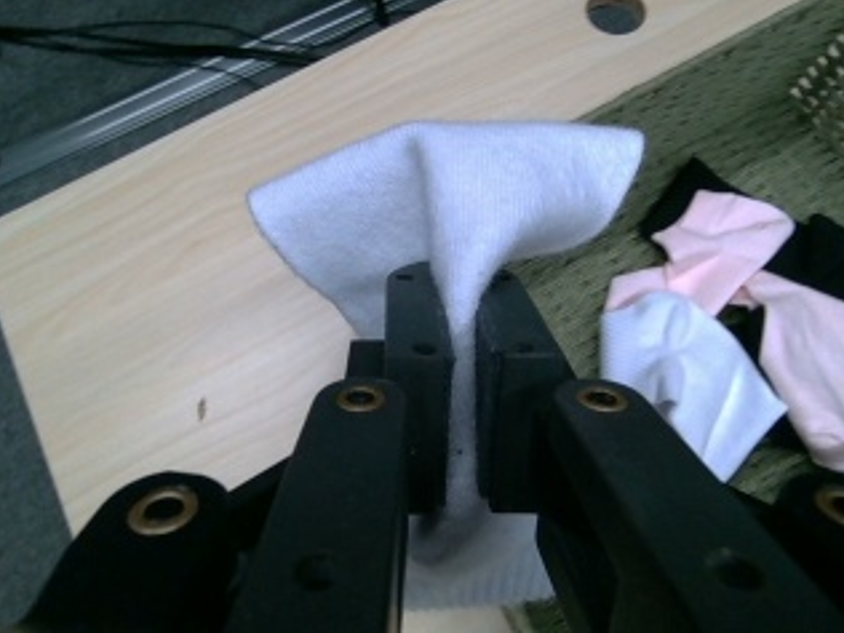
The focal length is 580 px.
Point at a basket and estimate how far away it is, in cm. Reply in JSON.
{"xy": [807, 105], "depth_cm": 43.4}
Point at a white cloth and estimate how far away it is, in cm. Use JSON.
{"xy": [674, 356], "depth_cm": 35.4}
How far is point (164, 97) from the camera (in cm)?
125.2
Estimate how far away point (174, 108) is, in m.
1.264
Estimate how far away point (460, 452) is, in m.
0.099
